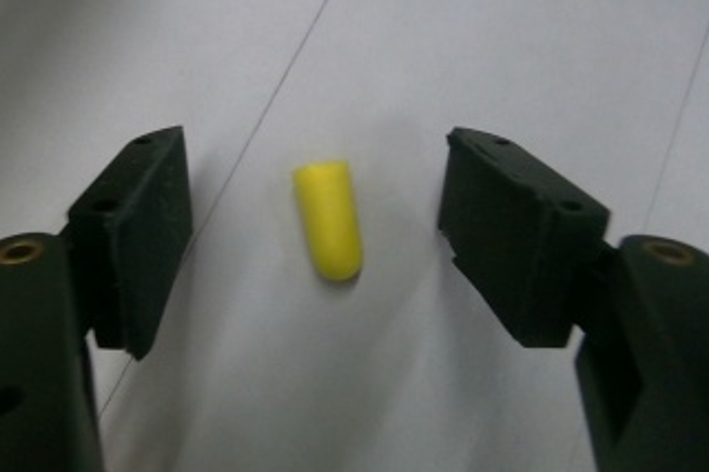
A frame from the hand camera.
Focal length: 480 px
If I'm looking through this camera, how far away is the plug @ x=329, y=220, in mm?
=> I'd estimate 99 millimetres.
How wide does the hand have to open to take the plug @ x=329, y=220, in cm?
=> 1.1 centimetres, roughly.
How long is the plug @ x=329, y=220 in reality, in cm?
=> I'd guess 2.6 centimetres.
